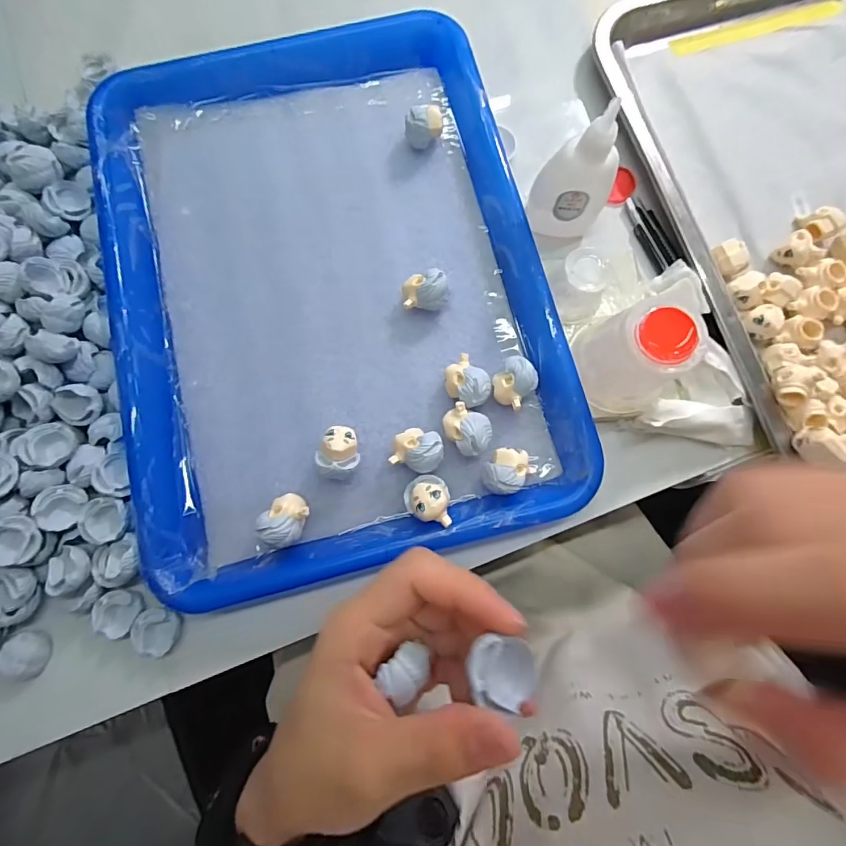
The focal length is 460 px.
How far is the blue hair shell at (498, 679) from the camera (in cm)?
15.2
